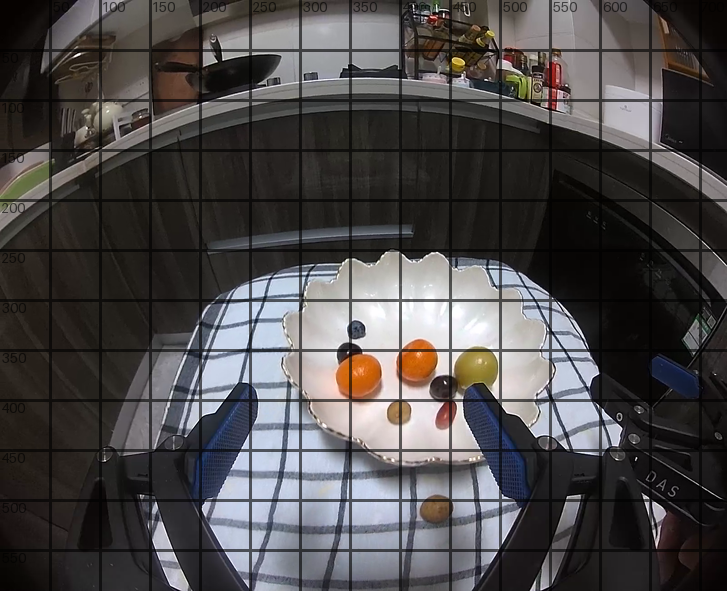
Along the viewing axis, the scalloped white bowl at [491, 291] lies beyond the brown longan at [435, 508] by 0.161 m.
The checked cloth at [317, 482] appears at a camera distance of 0.218 m.
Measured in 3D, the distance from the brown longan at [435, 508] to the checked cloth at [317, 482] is 0.107 m.
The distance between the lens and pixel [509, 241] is 0.767 m.
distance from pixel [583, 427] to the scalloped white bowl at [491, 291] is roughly 0.213 m
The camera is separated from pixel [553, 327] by 0.348 m.
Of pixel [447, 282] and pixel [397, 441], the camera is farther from pixel [447, 282].
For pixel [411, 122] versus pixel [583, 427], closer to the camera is pixel [583, 427].
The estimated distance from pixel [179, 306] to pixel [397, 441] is 0.897 m.
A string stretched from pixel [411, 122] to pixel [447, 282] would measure 0.433 m.
